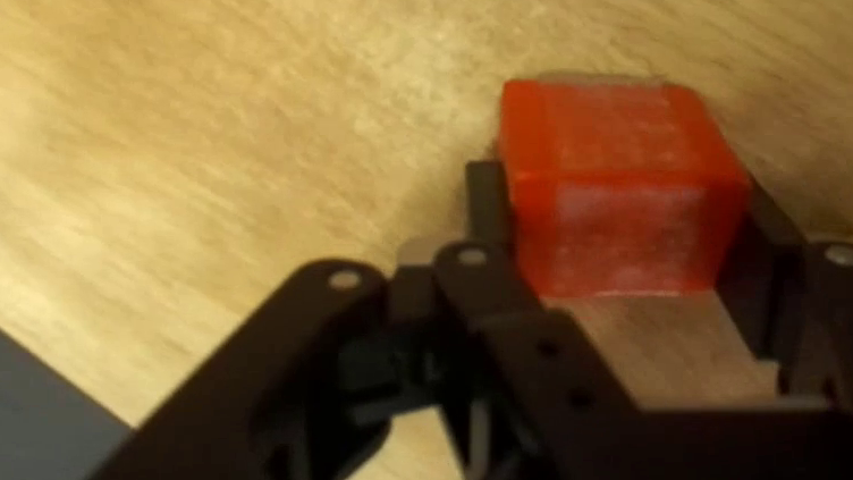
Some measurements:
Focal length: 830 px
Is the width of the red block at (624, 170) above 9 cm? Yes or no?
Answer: No
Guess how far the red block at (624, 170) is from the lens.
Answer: 14.7 cm
